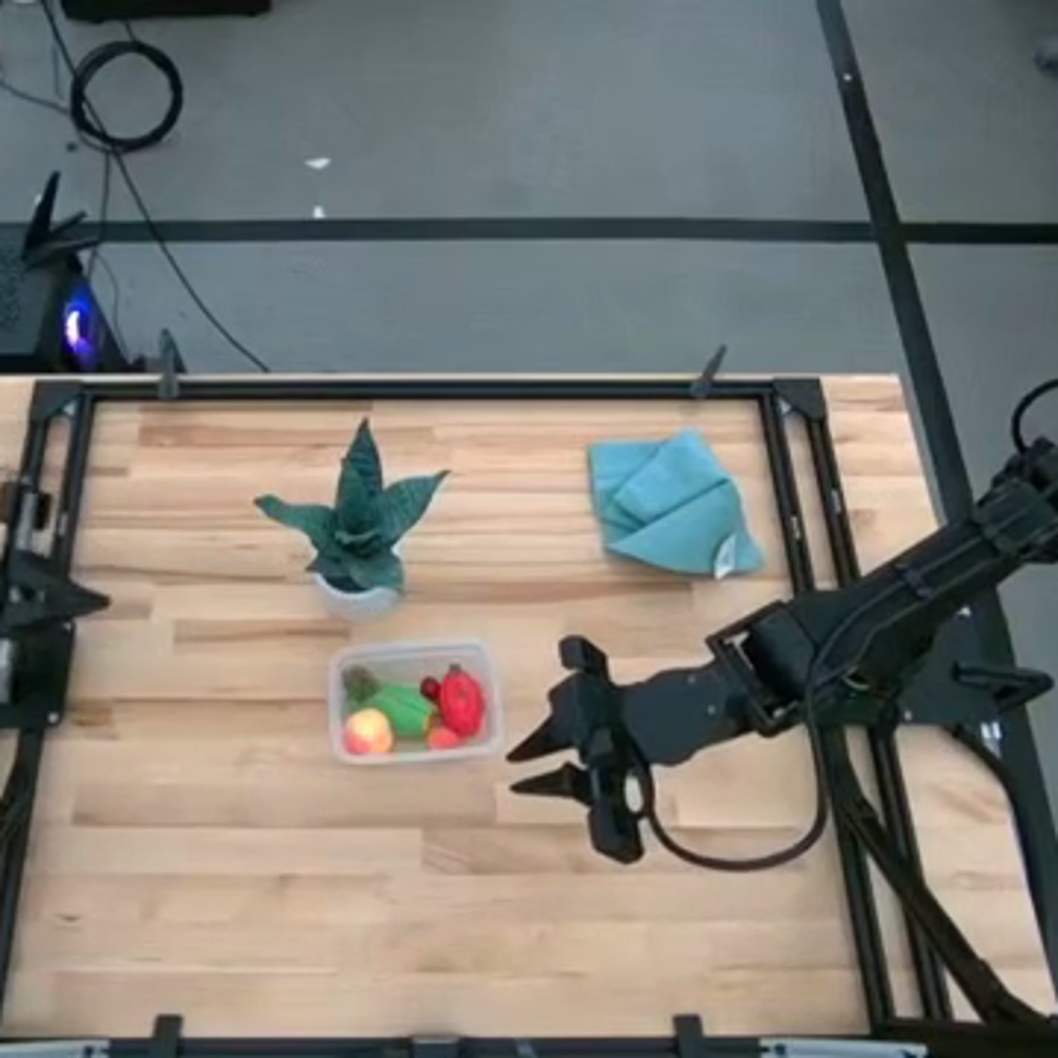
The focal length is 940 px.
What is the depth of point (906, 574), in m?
0.660
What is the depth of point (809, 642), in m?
0.659
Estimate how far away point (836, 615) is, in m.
0.662
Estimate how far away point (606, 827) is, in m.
0.682
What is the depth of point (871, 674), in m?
0.905
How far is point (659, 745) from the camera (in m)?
0.624
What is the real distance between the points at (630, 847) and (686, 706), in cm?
13.4
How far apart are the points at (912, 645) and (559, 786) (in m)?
0.389
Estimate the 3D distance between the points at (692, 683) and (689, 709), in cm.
1.8
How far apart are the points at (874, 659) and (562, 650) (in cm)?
34.2
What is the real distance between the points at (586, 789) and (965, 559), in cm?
31.8
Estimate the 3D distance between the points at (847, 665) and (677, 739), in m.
0.138
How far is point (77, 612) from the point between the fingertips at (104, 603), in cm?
2.1
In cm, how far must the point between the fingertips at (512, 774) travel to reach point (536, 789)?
3.6
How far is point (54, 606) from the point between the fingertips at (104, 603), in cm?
3.8
